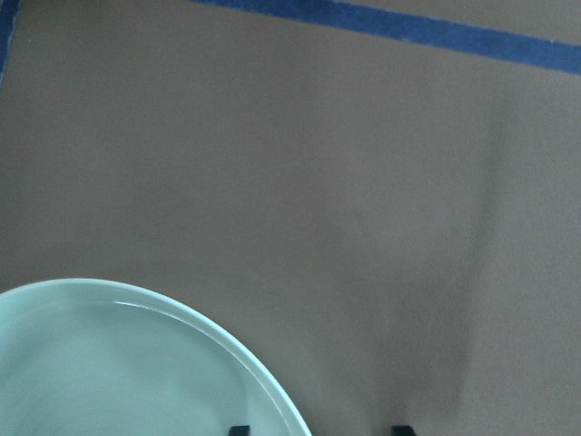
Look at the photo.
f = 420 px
Question: How far would I have to move to get from the point at [7, 276] to the plate seen at [109, 362] in a straight line (centimetres)? Round it. Tell me briefly.
Answer: Roughly 6 cm in a straight line.

Question: Estimate the true distance between the point at [70, 160] and the point at [138, 19]. [centimetres] Round it. Tell me briefly.
Answer: I'd say 7 cm.

Question: Distance from the point at [557, 309] to the point at [369, 357] (centimetres)? Round it. Tell me briefly.
Answer: 7 cm

Question: closest to cam between the point at [557, 309] and the point at [70, 160]? Tell me briefly.
Answer: The point at [557, 309] is closer.

Question: Depth to the point at [327, 398], please. [centimetres] Round it. Tell me briefly.
Answer: I'd say 16 cm.

